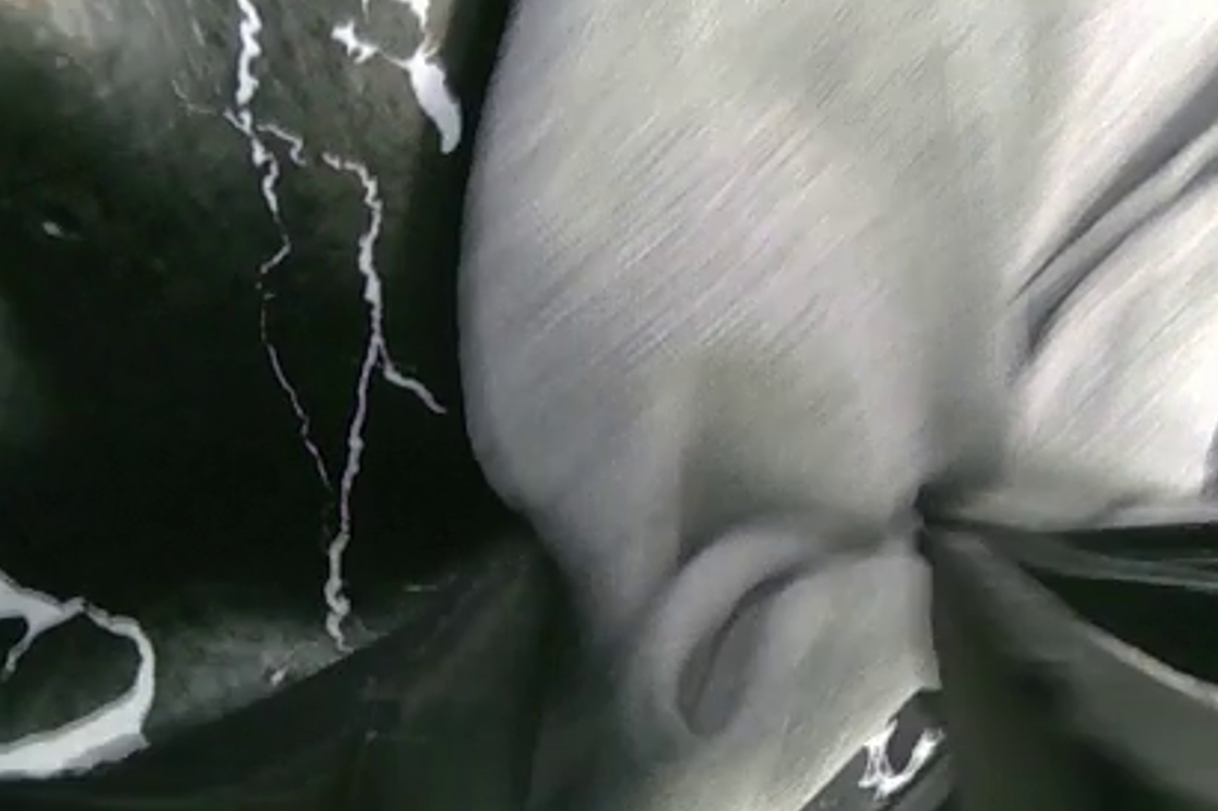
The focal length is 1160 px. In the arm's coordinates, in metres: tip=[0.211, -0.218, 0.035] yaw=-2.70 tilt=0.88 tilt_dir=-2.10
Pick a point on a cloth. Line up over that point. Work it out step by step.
Cloth: at (978, 31)
Going straight down, the gripper lands at: (670, 508)
Offset right in the image ≈ 0.066 m
Offset up in the image ≈ 0.058 m
Image right, in the arm's axes = (cos(yaw), sin(yaw)) = (cos(-2.70), sin(-2.70)) = (-0.904, -0.427)
Image up, in the arm's axes = (-sin(yaw), cos(yaw)) = (0.427, -0.904)
Move = offset right × image right + offset up × image up = 0.066 × (-0.904, -0.427) + 0.058 × (0.427, -0.904) = (-0.035, -0.081) m
Goal = tip + move = (0.211, -0.218) + (-0.035, -0.081) = (0.176, -0.299) m
Distance to move = √((-0.035)² + (-0.081)²) = 0.088 m
Lined up before moving (within 0.02 m)? 0.088 ≥ 0.02, so no
